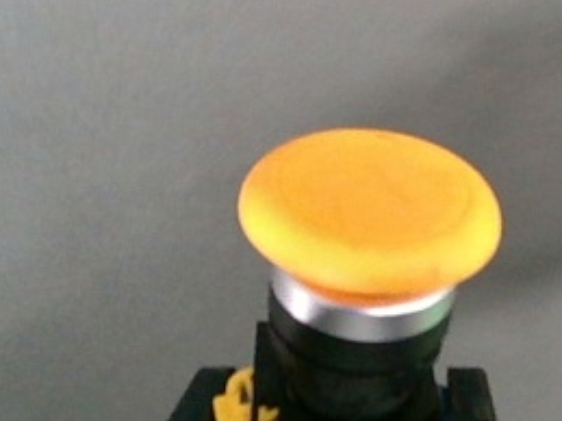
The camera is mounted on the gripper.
[request] Please work out how wide the yellow-capped button is. (Unit: centimetres) Digits only.
[reply] 3.8
[request] I'd like the distance from the camera to the yellow-capped button. (Unit: centimetres) Digits only.
[reply] 11.8
